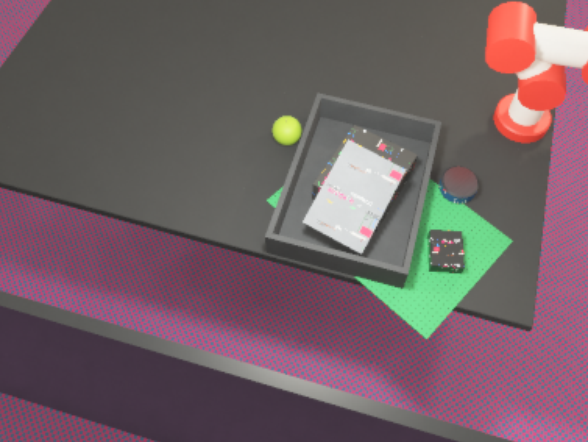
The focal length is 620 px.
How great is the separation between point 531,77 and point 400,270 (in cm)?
52.2

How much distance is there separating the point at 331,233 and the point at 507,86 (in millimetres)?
666

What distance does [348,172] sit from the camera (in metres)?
1.303

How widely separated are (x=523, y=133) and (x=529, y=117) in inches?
1.56

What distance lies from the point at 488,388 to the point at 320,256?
928mm

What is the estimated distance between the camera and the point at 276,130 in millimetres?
1436

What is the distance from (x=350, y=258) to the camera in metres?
1.250

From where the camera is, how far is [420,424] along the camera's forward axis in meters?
0.815

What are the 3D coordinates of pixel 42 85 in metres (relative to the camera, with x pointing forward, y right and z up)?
(1.575, -0.631, 0.342)

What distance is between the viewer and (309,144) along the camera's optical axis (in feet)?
4.784

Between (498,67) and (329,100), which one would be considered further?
(329,100)

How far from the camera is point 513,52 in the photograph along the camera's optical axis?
1.250m

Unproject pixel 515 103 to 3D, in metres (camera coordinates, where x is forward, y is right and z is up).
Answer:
(1.432, 0.525, 0.277)

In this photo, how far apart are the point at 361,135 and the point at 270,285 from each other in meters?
0.809

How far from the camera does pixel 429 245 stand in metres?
1.322

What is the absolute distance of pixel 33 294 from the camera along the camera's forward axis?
81.14 inches

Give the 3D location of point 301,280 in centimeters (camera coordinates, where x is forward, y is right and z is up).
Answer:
(207.2, 2.7, -19.7)

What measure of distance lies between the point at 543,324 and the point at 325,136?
3.410 feet

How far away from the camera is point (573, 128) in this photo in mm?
2363
